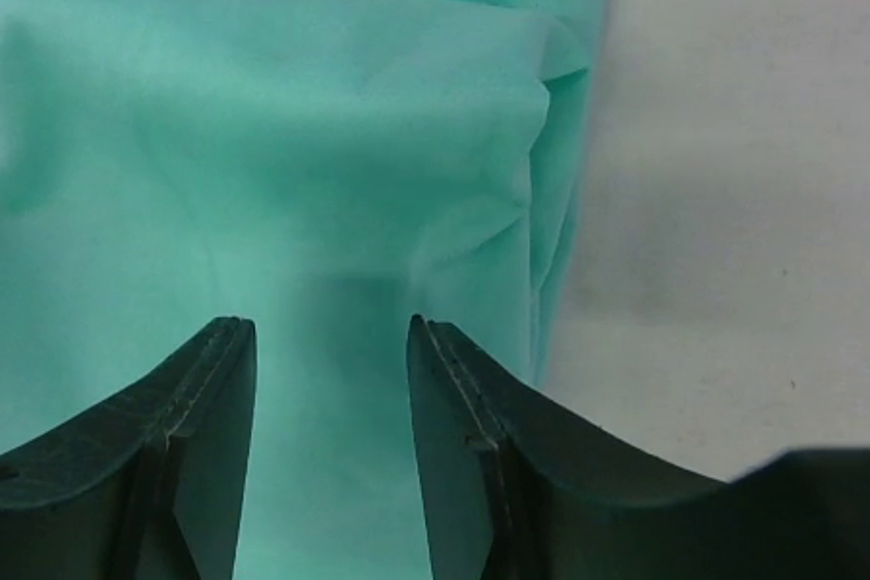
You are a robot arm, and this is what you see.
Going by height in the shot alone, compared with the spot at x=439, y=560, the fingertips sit higher.
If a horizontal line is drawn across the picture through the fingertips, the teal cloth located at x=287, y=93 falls above it.
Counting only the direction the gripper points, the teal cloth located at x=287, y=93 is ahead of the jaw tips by 2.9 cm.
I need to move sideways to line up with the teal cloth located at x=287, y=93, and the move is 0.6 cm to the left.
